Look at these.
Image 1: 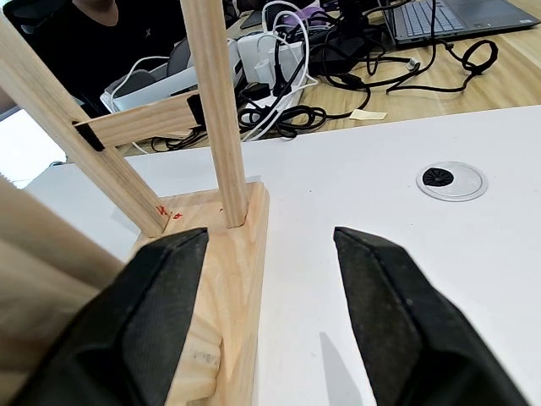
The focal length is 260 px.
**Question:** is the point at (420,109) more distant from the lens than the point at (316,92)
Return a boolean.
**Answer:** false

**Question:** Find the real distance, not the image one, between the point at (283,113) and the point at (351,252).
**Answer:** 0.364 metres

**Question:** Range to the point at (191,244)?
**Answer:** 0.087 metres

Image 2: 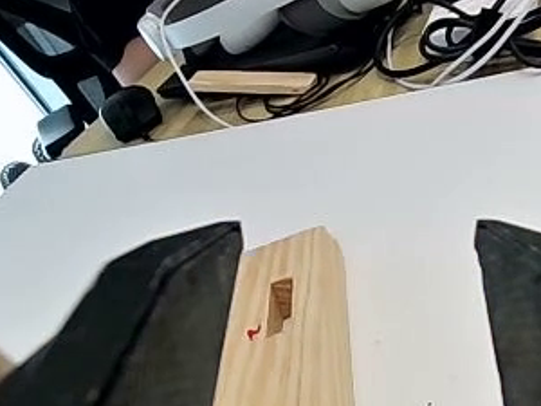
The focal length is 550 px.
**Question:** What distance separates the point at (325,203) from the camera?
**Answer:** 0.365 metres

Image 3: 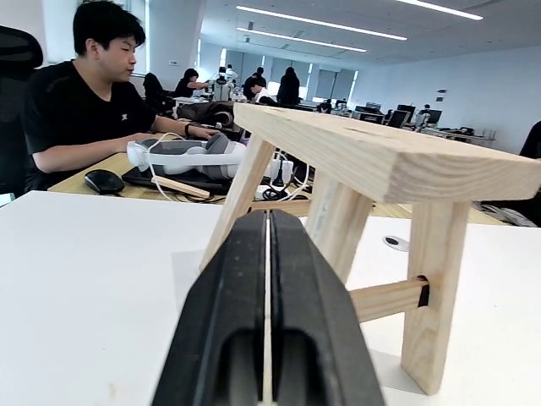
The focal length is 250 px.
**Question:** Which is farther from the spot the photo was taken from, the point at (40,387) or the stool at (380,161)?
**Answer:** the point at (40,387)

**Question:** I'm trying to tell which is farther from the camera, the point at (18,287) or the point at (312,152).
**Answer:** the point at (18,287)

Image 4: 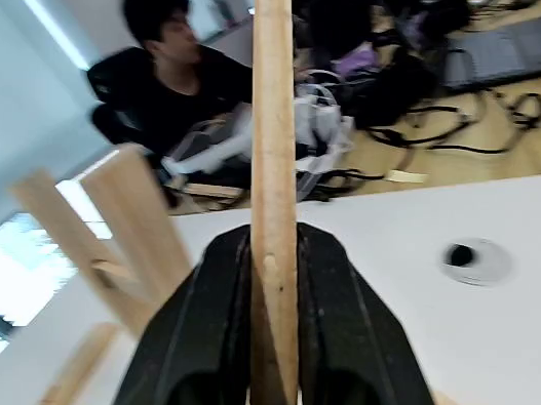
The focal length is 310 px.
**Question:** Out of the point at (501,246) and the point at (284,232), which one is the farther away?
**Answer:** the point at (501,246)

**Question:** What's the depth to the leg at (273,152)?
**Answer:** 0.093 metres

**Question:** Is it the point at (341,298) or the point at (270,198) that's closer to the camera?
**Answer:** the point at (341,298)

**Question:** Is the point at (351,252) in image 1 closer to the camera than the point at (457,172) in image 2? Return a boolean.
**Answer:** true

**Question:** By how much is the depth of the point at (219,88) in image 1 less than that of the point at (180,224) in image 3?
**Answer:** 0.293 metres

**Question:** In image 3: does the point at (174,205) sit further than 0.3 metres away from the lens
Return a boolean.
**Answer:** true

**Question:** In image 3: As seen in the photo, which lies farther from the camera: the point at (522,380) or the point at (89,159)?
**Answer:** the point at (89,159)

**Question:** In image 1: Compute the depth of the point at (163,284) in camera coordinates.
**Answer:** 0.067 metres

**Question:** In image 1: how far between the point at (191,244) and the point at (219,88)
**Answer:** 0.133 metres

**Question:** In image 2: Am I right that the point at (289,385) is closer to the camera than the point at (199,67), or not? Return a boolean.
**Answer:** true

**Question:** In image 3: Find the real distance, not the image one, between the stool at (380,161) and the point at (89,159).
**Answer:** 1.025 metres

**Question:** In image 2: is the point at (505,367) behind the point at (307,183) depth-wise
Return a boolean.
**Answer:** false

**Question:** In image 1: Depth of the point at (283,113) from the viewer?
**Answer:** 0.404 metres

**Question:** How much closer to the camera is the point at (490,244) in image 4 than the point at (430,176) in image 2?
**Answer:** 0.054 metres

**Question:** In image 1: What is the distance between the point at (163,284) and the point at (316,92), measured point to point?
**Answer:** 0.512 metres

